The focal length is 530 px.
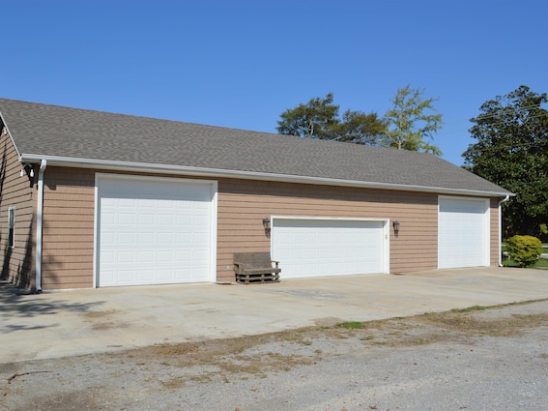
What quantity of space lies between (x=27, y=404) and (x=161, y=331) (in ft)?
10.6

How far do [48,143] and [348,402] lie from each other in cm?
999

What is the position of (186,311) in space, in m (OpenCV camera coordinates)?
(-1.52, 1.84, 9.22)

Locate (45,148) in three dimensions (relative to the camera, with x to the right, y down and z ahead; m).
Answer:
(-5.04, -1.26, 11.71)

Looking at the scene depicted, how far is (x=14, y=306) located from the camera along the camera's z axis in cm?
962

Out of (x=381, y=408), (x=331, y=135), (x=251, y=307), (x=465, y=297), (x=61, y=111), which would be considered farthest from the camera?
(x=331, y=135)

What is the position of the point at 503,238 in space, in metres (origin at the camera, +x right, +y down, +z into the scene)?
(19.97, 2.87, 46.88)

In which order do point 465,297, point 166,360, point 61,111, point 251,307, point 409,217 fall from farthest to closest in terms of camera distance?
point 409,217, point 61,111, point 465,297, point 251,307, point 166,360

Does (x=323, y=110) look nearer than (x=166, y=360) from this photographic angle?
No

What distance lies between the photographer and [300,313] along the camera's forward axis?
9.20 metres

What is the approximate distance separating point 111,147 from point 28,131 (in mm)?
1930

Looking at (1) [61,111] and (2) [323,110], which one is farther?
(2) [323,110]

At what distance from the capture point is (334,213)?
53.6 feet

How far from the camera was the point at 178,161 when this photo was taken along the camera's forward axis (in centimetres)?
1343

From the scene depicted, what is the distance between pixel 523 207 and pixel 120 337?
37.5 meters

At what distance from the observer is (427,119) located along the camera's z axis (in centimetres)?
4467

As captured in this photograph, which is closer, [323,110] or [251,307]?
[251,307]

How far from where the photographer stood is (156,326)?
25.9ft

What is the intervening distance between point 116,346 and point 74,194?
635 cm

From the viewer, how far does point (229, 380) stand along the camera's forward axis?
5.14m

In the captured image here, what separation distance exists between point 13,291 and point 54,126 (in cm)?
439

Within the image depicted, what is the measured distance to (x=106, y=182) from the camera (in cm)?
1251

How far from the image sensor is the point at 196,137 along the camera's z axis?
53.8 feet
